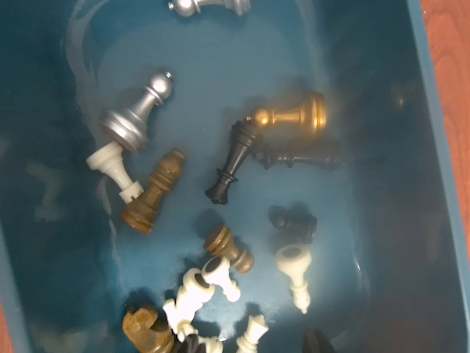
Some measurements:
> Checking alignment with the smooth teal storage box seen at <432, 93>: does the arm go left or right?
right
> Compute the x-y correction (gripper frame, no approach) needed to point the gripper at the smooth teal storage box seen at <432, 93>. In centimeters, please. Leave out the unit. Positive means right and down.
(6.9, -6.1)
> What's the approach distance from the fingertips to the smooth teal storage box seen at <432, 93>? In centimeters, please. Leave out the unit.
5.5
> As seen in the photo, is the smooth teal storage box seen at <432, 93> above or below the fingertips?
above
